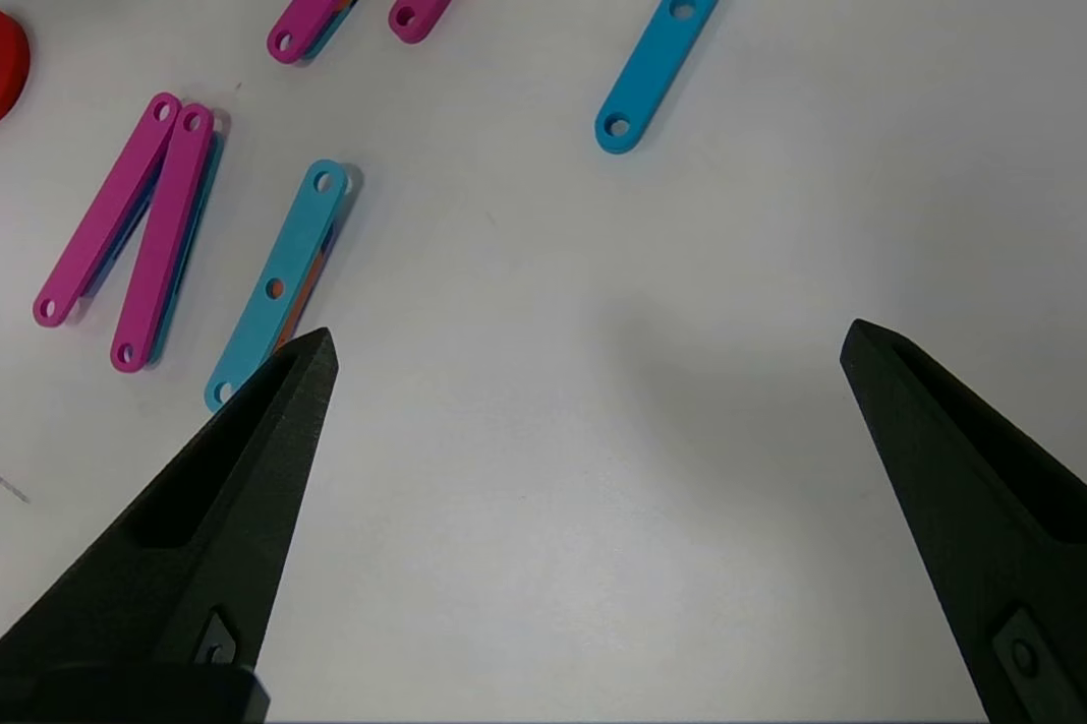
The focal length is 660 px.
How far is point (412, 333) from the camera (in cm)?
27.4
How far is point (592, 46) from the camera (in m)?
0.27
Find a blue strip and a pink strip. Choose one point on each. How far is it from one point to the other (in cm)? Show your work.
Blue strip: at (671, 34), depth ≈ 24.9 cm
Pink strip: at (132, 171), depth ≈ 31.4 cm
Gap across the image ≈ 24.6 cm
Depth gap = 31.4 - 24.9 = 6.5 cm
Distance = √(gap across the image² + depth gap²) = √(24.6² + 6.5²) = 25.4 cm
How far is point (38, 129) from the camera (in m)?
0.35
